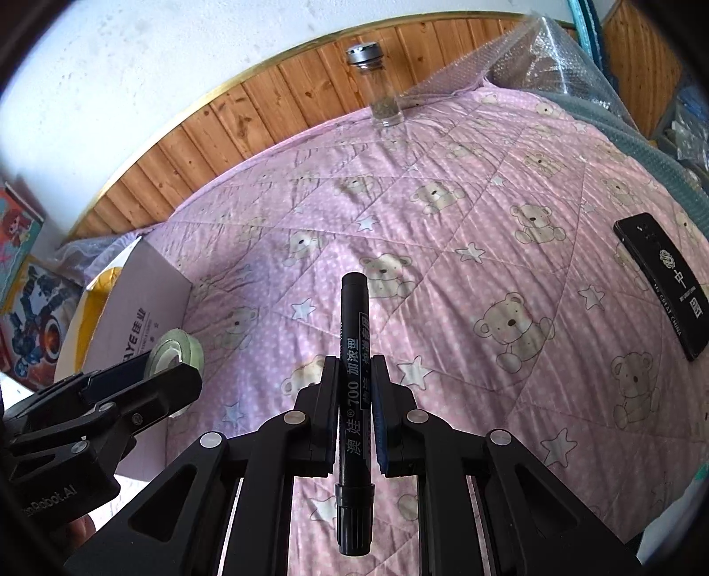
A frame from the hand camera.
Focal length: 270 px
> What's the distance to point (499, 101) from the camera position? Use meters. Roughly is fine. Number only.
0.42
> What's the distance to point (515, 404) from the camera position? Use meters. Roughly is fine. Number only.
0.15
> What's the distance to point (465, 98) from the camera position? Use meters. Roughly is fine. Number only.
0.48
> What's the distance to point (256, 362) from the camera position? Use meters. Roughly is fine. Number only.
0.25
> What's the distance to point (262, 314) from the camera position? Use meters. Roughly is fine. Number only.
0.29
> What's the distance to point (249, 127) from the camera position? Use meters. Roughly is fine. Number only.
0.54
